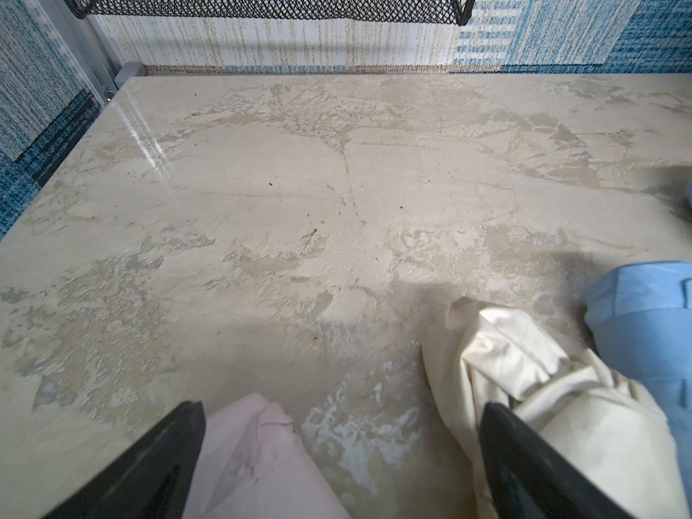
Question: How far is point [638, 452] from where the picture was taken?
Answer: around 9.7 cm

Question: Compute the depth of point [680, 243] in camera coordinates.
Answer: around 21.0 cm

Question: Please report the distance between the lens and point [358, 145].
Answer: around 26.9 cm

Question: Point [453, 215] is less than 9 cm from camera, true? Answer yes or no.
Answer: no

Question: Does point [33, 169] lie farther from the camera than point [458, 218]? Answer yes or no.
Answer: yes

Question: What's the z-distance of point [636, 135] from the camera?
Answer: around 27.8 cm

